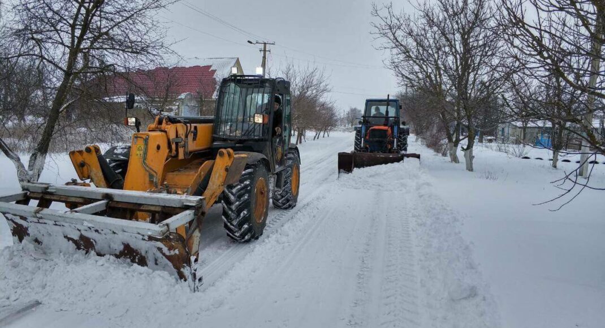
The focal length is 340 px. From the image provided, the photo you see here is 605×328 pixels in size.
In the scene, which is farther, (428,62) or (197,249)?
(428,62)

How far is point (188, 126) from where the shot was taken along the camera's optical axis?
4.48 metres

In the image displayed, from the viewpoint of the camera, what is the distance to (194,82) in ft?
73.5

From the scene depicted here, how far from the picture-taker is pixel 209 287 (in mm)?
3324

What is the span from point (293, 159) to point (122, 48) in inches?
142

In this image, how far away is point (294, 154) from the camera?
279 inches

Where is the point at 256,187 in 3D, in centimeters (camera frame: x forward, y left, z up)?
(468, 63, -32)

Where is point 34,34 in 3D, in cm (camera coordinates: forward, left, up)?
(543, 423, 204)

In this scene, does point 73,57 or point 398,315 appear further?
point 73,57

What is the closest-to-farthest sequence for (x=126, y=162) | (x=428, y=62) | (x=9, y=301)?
(x=9, y=301) < (x=126, y=162) < (x=428, y=62)

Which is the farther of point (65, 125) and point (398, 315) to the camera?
point (65, 125)

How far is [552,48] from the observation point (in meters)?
3.37

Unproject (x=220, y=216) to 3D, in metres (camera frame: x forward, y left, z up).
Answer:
(5.82, 1.38, -0.89)

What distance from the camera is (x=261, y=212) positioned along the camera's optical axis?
4879mm

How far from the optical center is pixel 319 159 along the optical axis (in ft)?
51.5

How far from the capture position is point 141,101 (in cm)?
668

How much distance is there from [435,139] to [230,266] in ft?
64.5

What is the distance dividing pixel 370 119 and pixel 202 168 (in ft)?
33.3

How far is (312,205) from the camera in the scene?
6.82 m

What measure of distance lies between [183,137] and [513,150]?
19.3m

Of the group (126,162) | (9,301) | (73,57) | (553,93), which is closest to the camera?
(9,301)

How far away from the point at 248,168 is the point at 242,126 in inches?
45.1

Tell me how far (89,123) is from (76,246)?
12.8ft
